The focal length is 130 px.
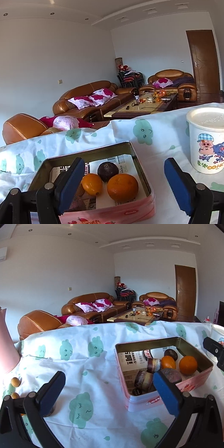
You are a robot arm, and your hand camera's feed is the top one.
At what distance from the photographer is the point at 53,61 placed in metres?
2.606

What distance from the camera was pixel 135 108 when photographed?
1.725 metres

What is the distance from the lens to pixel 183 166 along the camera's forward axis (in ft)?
0.660

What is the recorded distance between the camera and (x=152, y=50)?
3.816 meters

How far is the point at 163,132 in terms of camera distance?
27.4 centimetres

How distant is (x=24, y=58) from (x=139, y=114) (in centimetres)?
242.4

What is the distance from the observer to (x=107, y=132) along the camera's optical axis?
0.992ft

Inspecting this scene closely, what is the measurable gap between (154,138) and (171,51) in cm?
420.4

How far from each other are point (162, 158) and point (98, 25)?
4602 mm

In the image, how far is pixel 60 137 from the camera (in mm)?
316

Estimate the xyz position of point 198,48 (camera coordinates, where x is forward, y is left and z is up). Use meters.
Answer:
(3.067, -2.570, 2.064)

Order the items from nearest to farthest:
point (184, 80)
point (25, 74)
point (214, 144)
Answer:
point (214, 144) < point (25, 74) < point (184, 80)

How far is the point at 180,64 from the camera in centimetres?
352.1

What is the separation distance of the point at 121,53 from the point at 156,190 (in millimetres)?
4804

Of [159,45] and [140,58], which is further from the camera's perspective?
[140,58]

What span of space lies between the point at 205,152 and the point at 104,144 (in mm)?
205

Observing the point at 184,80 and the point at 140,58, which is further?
the point at 140,58

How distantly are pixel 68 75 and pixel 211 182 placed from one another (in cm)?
323.5

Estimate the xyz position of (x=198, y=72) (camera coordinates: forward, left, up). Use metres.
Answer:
(3.315, -2.648, 1.305)

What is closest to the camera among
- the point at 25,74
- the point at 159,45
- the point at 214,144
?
the point at 214,144

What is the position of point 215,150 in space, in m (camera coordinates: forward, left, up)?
(0.140, -0.150, -0.054)

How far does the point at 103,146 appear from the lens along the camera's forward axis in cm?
26.0
